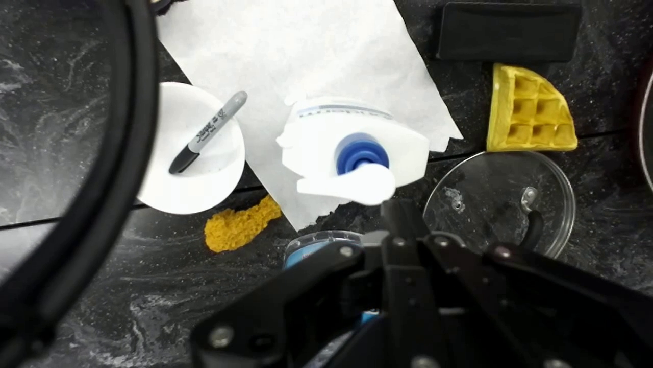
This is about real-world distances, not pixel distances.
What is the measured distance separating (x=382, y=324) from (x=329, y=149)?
0.520 feet

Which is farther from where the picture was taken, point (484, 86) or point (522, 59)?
point (484, 86)

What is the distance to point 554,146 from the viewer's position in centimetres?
36.0

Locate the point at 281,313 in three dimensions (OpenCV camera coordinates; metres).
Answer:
(-0.012, 0.032, 0.093)

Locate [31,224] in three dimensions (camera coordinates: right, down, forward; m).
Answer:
(-0.314, 0.042, 0.395)

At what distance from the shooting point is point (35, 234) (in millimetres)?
396

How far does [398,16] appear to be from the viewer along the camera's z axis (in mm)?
349

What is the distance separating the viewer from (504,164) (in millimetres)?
400

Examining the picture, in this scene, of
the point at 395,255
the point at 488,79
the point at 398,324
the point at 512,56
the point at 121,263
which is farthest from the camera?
the point at 121,263

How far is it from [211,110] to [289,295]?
279mm

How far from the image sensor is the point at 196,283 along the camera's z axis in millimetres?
422

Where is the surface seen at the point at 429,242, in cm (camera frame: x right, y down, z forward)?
(3.4, 2.0, 12.8)

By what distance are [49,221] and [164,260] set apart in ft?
0.407

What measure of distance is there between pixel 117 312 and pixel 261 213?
0.699 ft

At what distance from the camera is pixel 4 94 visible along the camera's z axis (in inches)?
13.82

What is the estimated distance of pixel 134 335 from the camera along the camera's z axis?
0.436 meters

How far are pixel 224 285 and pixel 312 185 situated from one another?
0.295 meters

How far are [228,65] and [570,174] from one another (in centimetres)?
37.7

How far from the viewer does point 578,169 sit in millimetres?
408

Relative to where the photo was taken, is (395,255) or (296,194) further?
(296,194)

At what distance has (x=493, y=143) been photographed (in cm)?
36.8

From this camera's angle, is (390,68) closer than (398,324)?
No

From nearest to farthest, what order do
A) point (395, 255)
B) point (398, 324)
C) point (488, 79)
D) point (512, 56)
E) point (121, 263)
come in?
1. point (398, 324)
2. point (395, 255)
3. point (512, 56)
4. point (488, 79)
5. point (121, 263)
